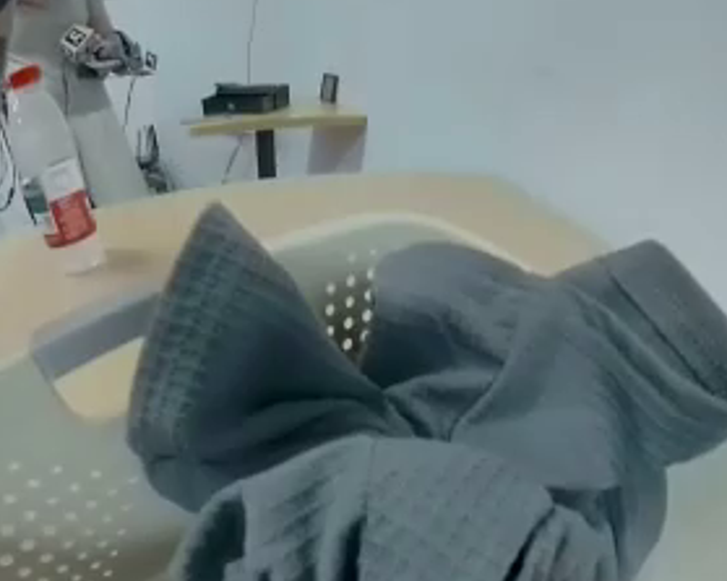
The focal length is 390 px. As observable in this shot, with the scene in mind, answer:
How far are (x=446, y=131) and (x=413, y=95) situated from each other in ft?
0.710

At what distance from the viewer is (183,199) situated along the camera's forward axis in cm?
63.6

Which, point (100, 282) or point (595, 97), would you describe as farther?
point (595, 97)

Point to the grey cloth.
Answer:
(394, 532)

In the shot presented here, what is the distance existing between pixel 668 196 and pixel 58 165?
817 mm

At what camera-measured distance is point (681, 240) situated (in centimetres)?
54.3

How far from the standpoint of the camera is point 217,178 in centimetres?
258.4

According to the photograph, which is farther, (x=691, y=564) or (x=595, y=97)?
(x=595, y=97)

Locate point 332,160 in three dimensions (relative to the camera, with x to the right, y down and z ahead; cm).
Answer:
(-14.8, -62.9, 195.7)

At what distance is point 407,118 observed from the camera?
1276 millimetres

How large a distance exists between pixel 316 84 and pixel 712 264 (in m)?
1.874

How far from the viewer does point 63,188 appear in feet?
1.281

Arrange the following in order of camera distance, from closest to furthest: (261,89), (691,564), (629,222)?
(691,564)
(629,222)
(261,89)

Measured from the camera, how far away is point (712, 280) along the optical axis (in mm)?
495

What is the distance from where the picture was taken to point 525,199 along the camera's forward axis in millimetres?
802

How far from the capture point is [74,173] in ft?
1.315

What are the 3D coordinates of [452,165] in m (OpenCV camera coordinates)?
(0.237, -0.348, 1.102)

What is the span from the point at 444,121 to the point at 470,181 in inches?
13.83
